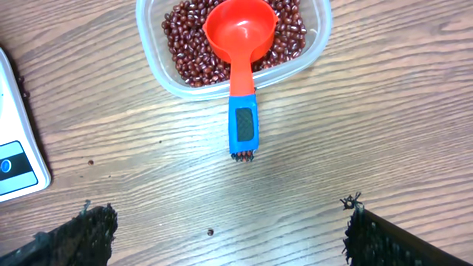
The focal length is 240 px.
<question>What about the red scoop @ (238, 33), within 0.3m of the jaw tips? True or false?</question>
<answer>True.</answer>
